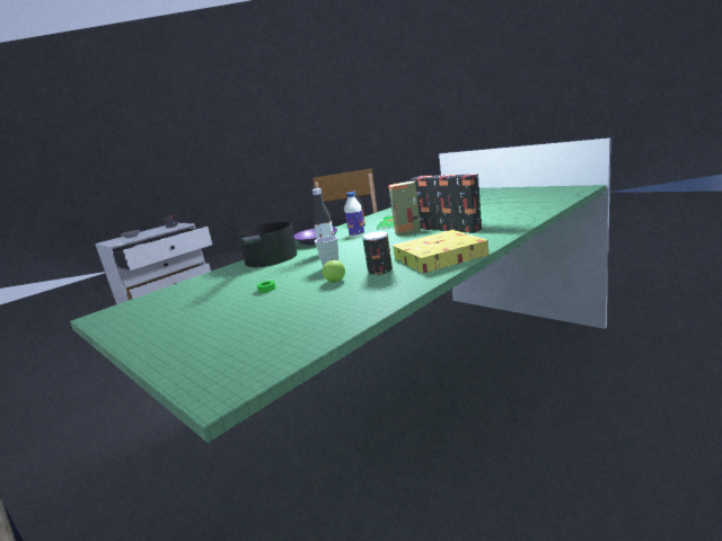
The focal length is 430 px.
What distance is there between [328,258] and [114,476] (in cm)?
123.9

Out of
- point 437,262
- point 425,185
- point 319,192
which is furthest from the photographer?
point 425,185

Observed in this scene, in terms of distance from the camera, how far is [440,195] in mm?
1556

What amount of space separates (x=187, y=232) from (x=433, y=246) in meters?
2.001

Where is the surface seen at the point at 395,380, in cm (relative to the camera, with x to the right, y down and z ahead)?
(15.9, 50.9, 200.1)

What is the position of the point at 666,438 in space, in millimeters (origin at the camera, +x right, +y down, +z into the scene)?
(1008, 557, 1428)

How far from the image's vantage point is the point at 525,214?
1.643 meters

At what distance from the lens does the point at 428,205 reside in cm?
161.3

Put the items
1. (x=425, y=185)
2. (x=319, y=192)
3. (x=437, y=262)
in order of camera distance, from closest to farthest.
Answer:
1. (x=437, y=262)
2. (x=319, y=192)
3. (x=425, y=185)

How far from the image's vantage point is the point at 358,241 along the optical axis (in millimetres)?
1644

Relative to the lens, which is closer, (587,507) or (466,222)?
(587,507)

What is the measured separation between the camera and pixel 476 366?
2.003 metres

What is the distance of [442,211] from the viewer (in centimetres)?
157.1

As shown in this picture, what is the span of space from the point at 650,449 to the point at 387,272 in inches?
41.19

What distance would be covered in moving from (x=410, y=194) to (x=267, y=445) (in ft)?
3.674

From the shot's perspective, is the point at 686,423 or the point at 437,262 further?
the point at 686,423

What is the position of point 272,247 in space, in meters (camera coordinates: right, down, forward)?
(-0.306, -0.080, 1.493)

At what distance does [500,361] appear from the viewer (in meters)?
2.018

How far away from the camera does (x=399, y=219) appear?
63.24 inches

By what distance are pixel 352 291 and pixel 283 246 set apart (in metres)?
0.469

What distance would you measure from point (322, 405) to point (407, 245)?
0.945 metres

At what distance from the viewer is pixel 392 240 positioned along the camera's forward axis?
5.189ft
